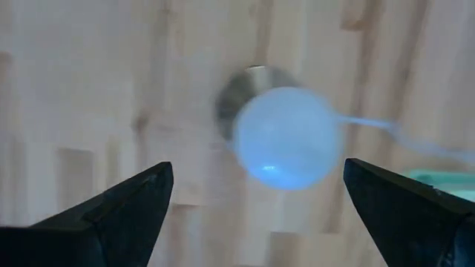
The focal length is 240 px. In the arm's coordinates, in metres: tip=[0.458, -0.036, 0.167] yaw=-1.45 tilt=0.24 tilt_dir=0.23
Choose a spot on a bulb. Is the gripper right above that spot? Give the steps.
Bulb: at (286, 129)
Where the gripper would land: (248, 131)
Error right in the image ~ 0.016 m
Error up in the image ~ 0.018 m
Image right, in the arm's axes = (cos(yaw), sin(yaw)) = (cos(-1.45), sin(-1.45)) = (0.121, -0.993)
Image up, in the arm's axes = (-sin(yaw), cos(yaw)) = (0.993, 0.121)
Move = error right * image right + error up * image up = 0.016 * (0.121, -0.993) + 0.018 * (0.993, 0.121) = (0.020, -0.014) m
New position = tip + move = (0.458, -0.036) + (0.020, -0.014) = (0.478, -0.050) m
Distance to move = sqrt(0.020**2 + (-0.014)**2) = 0.024 m
Lined up (within 0.02 m)? 0.024 >= 0.02, so no
